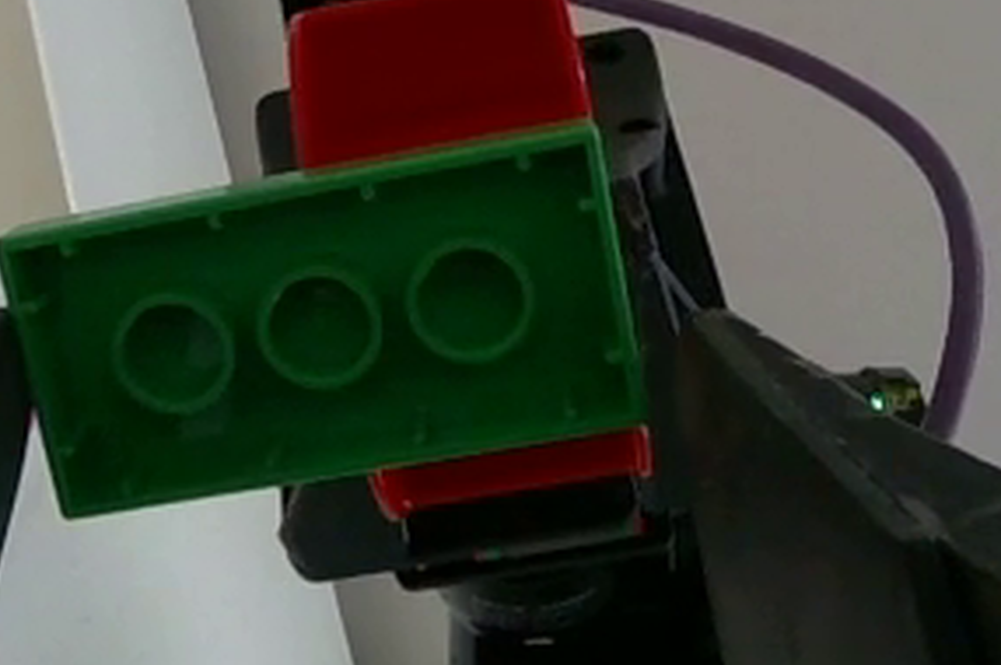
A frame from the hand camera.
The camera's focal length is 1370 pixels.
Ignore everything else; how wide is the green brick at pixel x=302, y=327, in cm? 3.1 cm
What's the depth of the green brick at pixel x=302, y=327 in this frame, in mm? 138 mm
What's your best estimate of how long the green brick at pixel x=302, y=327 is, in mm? 61 mm
